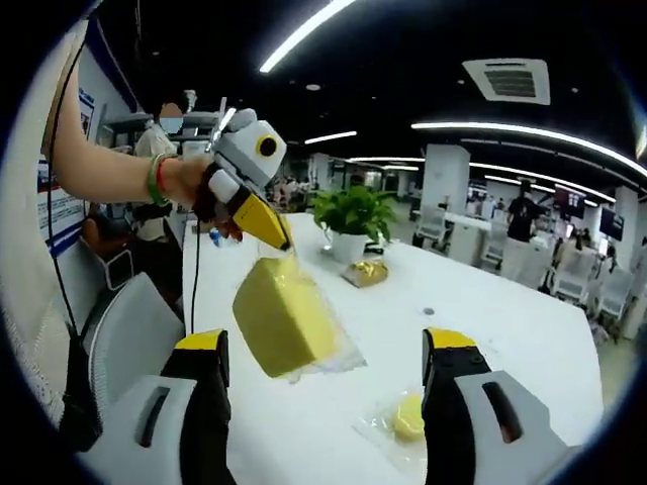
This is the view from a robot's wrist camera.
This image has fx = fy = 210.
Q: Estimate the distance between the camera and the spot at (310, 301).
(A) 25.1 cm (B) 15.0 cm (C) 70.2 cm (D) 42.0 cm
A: B
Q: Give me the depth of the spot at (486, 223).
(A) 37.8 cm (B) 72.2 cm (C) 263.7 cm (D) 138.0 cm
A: C
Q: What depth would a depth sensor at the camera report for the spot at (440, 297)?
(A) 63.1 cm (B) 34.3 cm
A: A
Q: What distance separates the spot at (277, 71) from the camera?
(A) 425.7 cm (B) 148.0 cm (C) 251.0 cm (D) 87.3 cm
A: C
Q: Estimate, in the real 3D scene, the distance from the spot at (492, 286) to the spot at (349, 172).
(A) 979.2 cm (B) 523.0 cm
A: B
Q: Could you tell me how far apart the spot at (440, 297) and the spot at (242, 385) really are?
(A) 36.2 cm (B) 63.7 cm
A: B
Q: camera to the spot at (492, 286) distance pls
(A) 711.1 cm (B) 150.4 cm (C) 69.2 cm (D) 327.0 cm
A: C
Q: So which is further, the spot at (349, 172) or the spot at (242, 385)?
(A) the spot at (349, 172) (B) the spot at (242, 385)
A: A
